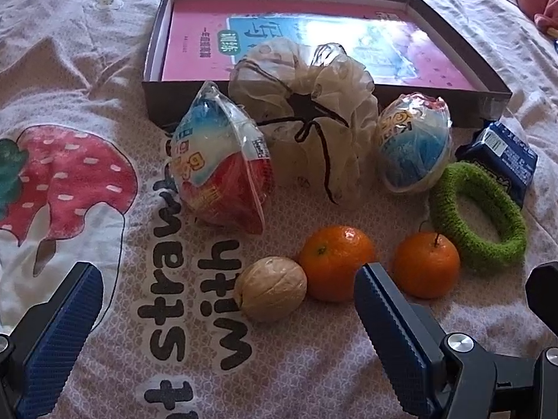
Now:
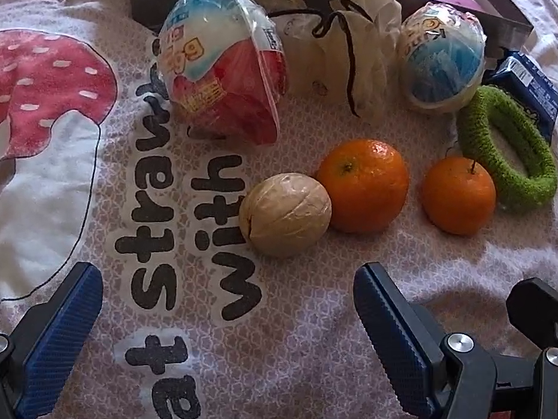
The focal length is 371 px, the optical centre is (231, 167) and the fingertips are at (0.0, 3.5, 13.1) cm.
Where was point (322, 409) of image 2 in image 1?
out of view
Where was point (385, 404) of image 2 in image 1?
out of view
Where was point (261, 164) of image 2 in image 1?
[255, 247]
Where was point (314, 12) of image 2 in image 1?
[297, 119]
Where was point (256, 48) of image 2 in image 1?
[245, 160]
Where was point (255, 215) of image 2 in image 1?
[245, 290]
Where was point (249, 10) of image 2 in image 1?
[240, 127]
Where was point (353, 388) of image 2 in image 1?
out of view
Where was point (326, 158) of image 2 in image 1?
[308, 240]
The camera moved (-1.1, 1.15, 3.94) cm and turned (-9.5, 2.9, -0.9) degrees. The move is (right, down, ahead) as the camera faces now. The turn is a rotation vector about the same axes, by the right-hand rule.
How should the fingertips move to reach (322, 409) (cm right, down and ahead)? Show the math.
In image 1: out of view, so can't triangulate
Estimated depth: about 11.1 cm
Right of the camera: about 3.3 cm
Down from the camera: about 8.8 cm
From the fingertips = (right, down, depth) - fingertips = (3.3, 8.8, 11.1) - (0.0, 3.5, 13.1) = (3.3, 5.3, -2.0) cm
Would closing now pinch that exact spot? no
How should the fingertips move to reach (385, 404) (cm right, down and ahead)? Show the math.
In image 1: out of view, so can't triangulate
Estimated depth: about 11.1 cm
Right of the camera: about 5.8 cm
Down from the camera: about 9.0 cm
From the fingertips = (right, down, depth) - fingertips = (5.8, 9.0, 11.1) - (0.0, 3.5, 13.1) = (5.8, 5.5, -2.0) cm
Would closing now pinch that exact spot? no
